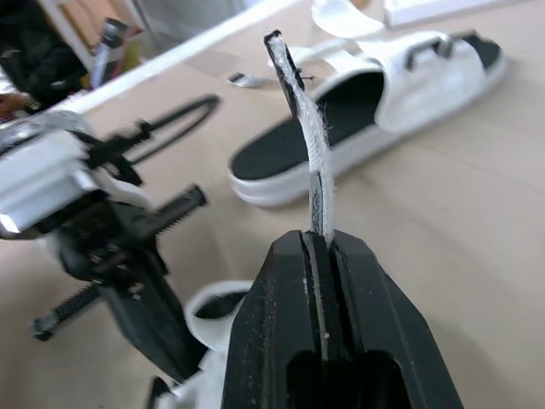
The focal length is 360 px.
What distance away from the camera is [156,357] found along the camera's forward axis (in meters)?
0.168

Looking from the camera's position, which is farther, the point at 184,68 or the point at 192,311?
the point at 184,68

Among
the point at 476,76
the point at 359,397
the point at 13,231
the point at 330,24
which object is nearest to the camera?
the point at 359,397

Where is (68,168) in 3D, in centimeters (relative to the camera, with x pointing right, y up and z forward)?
(-8.2, 1.4, 14.8)

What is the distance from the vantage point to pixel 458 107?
0.283 metres

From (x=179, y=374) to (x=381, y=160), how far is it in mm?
206

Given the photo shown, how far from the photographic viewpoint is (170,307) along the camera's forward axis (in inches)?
7.08

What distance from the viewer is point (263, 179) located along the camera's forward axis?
10.10 inches

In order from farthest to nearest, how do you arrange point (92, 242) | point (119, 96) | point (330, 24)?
point (119, 96), point (330, 24), point (92, 242)

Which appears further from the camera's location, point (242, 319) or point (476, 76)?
point (476, 76)

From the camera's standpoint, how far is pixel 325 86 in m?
0.296

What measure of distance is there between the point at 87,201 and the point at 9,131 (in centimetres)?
6.7

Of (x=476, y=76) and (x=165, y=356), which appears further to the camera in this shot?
(x=476, y=76)

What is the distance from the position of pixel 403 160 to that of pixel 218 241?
6.01 inches

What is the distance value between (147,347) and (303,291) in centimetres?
13.3

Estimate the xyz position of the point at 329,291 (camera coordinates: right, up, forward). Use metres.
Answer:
(0.011, -0.016, 0.067)

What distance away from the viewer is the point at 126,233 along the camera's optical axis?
19.1cm

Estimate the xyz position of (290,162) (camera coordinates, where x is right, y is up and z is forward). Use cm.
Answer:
(1.3, 2.9, 25.6)

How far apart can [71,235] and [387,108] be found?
213 millimetres

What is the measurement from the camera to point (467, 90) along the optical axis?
0.916 feet

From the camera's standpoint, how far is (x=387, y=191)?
0.256 metres

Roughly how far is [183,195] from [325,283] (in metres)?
0.151

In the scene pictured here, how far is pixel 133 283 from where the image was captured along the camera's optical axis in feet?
0.614
